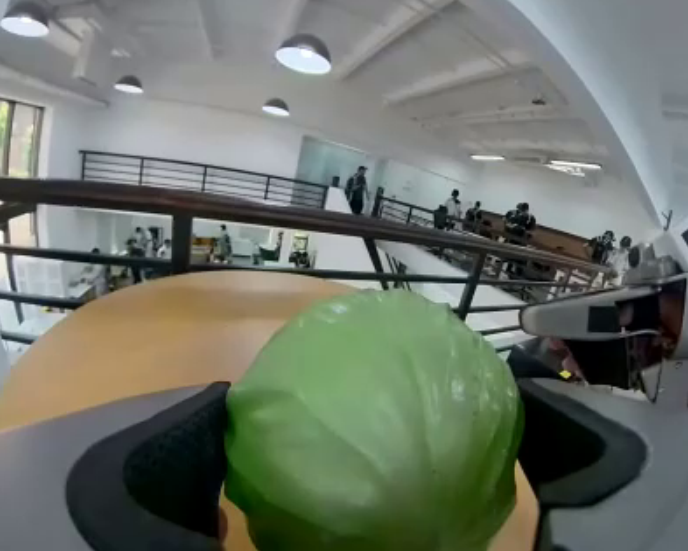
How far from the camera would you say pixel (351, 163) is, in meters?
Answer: 7.202 meters.
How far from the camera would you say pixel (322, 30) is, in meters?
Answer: 3.842 meters.
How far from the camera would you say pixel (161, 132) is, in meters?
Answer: 5.077 meters.
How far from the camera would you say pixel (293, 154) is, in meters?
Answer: 6.694 meters.
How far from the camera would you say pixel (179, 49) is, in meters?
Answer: 4.062 meters.
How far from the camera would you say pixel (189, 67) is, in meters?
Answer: 4.585 meters.
